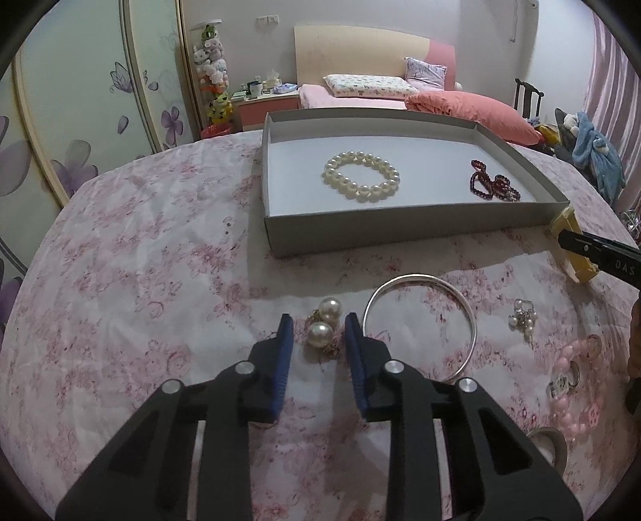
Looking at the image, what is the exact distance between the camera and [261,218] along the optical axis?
184 millimetres

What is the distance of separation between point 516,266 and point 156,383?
26.2 centimetres

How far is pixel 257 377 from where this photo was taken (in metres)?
0.074

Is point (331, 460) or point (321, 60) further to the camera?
point (321, 60)

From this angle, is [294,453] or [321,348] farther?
[321,348]

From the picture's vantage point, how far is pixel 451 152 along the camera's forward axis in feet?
0.875

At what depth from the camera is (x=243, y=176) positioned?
0.226 metres

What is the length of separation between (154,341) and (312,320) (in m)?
0.098

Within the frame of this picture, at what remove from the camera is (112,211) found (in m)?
0.207

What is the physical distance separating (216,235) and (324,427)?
0.148 m

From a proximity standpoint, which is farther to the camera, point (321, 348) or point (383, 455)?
point (321, 348)

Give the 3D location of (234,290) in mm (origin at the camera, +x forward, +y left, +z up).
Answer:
(143, 52, -18)

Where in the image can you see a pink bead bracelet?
(573, 384)

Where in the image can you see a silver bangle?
[417,276]

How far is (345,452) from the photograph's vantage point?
87mm

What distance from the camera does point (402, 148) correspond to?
0.860ft

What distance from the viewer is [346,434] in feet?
0.303

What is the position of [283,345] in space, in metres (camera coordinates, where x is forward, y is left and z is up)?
(0.094, 0.015, -0.034)

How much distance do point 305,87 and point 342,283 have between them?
194.6 cm
